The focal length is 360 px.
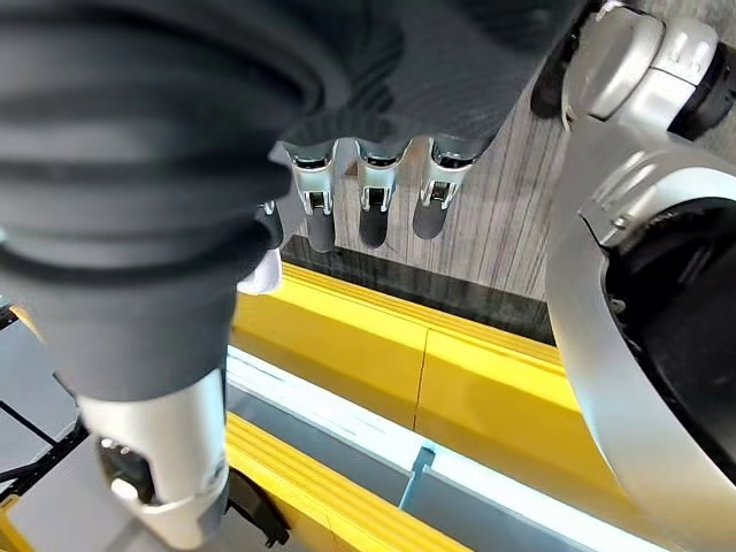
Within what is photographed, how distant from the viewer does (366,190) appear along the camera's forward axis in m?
0.163

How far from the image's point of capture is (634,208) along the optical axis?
0.167 metres

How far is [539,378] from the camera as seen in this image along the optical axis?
0.645 metres

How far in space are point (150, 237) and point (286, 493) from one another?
0.567 meters

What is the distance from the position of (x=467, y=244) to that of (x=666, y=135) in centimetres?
56.1

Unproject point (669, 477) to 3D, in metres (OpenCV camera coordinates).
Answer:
(0.094, 0.054, 0.107)

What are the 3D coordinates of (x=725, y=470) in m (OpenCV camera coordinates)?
(0.097, 0.045, 0.093)

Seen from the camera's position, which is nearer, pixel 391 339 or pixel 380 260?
pixel 391 339

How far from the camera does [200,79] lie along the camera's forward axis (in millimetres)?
44

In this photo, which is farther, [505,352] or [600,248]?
[505,352]

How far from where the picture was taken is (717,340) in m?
0.107

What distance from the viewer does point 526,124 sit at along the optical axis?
0.603 m

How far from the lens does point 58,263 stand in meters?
0.048

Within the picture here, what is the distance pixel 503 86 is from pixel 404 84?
2.3 centimetres

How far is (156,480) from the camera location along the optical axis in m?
0.069

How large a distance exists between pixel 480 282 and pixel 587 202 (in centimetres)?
63.0

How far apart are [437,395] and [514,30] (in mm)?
800

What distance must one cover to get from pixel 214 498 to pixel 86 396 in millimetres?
36

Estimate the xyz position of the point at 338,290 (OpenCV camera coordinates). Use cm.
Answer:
(-2.7, -1.1, 80.2)

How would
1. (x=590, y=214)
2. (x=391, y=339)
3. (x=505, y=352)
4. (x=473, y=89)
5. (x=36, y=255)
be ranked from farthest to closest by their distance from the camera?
(x=391, y=339)
(x=505, y=352)
(x=590, y=214)
(x=473, y=89)
(x=36, y=255)

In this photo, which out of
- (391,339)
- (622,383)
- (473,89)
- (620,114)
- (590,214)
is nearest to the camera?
(473,89)

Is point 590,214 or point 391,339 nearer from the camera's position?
point 590,214

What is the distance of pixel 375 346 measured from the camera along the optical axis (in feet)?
2.698
